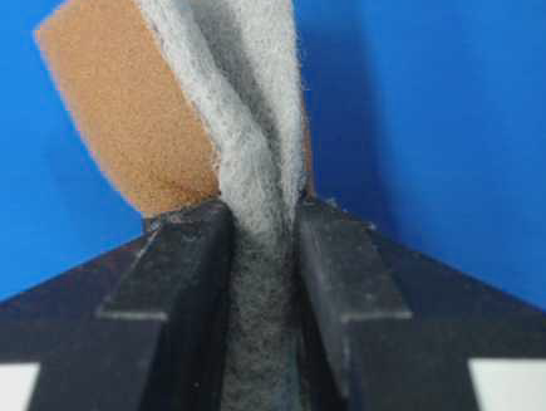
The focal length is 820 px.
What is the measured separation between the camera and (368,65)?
192 millimetres

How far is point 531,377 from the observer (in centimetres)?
7.3

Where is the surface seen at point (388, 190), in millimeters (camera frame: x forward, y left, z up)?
(184, -26, 3)

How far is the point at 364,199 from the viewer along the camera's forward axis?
0.600 ft

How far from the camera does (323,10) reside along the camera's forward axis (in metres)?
0.195

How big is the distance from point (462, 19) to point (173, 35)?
79 millimetres

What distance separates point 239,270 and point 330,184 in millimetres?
42

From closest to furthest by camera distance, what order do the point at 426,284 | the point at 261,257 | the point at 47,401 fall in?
the point at 47,401
the point at 426,284
the point at 261,257

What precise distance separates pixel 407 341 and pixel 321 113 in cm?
11.3

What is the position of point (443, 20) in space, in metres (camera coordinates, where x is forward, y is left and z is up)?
(0.196, -0.041, 0.045)

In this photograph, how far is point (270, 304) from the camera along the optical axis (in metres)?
0.151

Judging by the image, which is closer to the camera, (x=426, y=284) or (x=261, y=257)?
(x=426, y=284)

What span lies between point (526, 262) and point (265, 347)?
6.7 cm

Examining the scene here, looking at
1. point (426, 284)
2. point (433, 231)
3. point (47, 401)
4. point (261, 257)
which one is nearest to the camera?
point (47, 401)

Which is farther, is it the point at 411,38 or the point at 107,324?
the point at 411,38

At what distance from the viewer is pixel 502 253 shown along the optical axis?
183 mm

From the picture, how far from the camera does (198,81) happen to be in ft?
0.500

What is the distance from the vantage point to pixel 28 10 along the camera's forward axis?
0.188 meters

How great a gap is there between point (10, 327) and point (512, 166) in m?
0.135

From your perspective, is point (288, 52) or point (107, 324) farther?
point (288, 52)

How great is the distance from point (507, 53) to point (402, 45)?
2.6 centimetres

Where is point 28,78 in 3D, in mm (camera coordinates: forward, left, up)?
(183, 55, 28)

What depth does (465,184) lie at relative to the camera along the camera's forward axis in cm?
18.6
